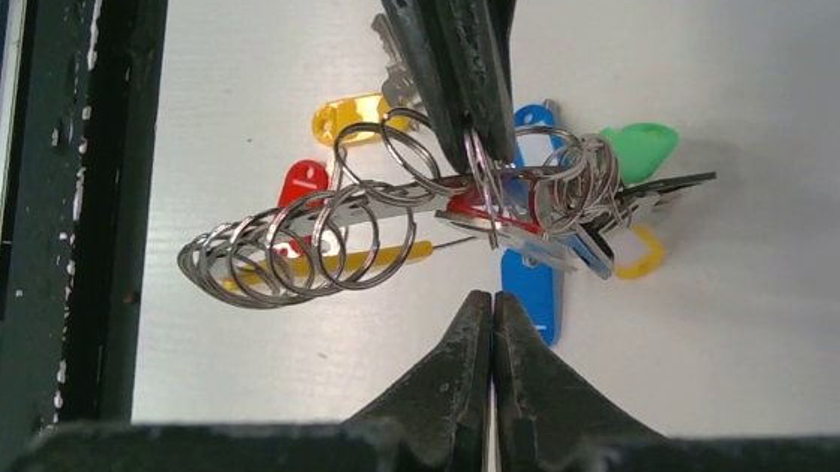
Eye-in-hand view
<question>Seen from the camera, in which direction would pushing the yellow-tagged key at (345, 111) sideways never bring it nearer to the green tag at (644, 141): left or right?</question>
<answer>left</answer>
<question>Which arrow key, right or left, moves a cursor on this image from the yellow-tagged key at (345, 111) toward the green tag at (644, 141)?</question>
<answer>right</answer>
